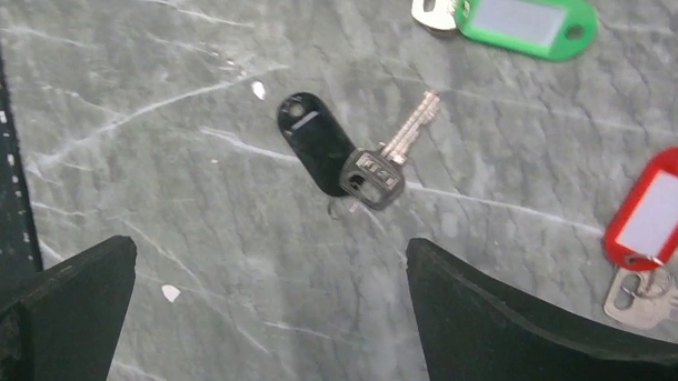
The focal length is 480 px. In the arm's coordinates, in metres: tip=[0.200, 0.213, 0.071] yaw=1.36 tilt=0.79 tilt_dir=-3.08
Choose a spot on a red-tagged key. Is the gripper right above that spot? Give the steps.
Red-tagged key: pixel (677, 183)
Where the gripper would land: (312, 213)
Error right in the picture: about 0.134 m
Error up in the picture: about 0.017 m
Picture right, in the arm's axes = (cos(yaw), sin(yaw)) = (cos(1.36), sin(1.36)) = (0.209, 0.978)
Picture up, in the arm's axes = (-sin(yaw), cos(yaw)) = (-0.978, 0.209)
Move = error right * picture right + error up * picture up = 0.134 * (0.209, 0.978) + 0.017 * (-0.978, 0.209) = (0.011, 0.135) m
Target = tip + move = (0.200, 0.213) + (0.011, 0.135) = (0.211, 0.348) m
Length of the move = sqrt(0.011^2 + 0.135^2) = 0.135 m
Lined up (within 0.02 m)? 0.135 >= 0.02, so no
